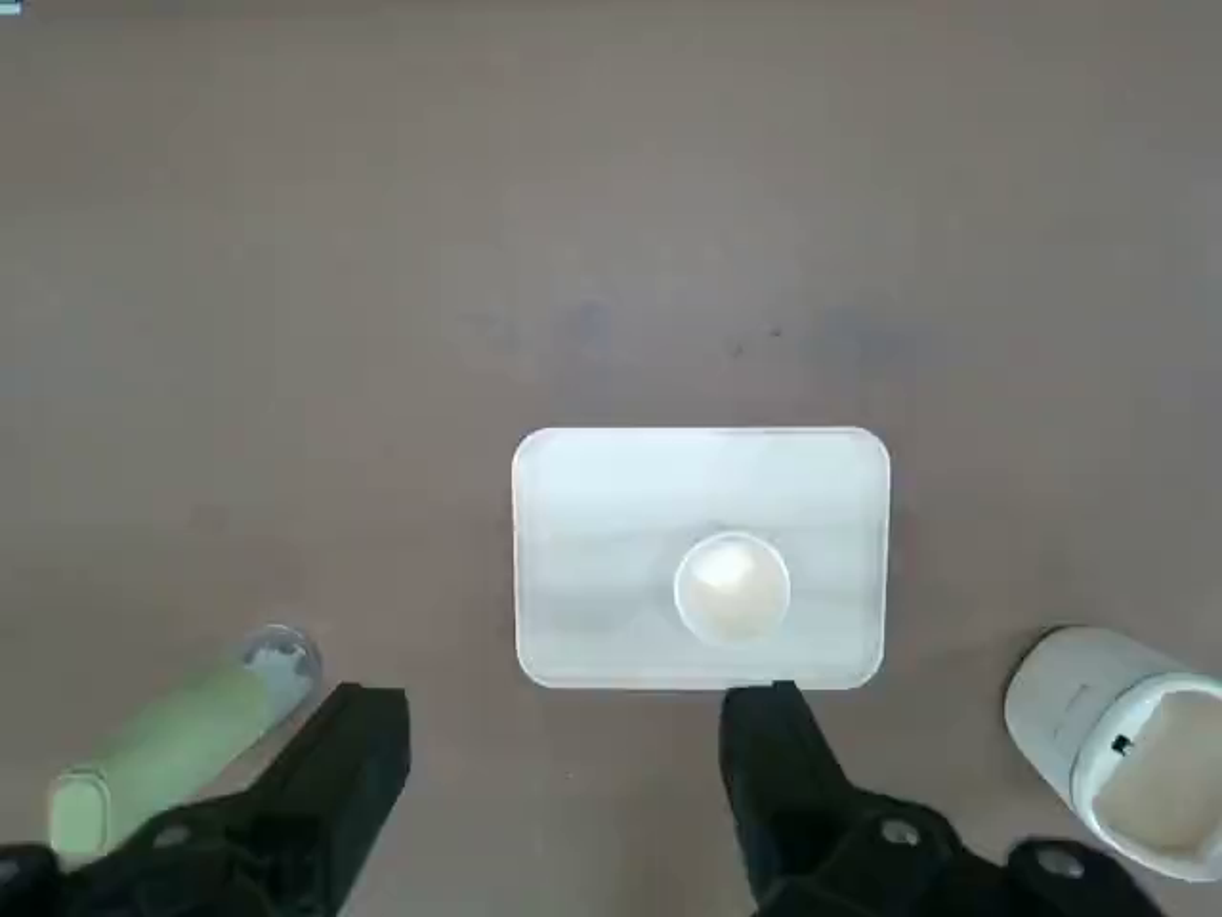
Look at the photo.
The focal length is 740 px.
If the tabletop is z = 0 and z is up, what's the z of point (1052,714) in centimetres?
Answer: 7.7 centimetres
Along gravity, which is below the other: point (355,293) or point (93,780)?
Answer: Point (355,293)
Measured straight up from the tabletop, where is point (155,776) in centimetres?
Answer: 18.3 centimetres
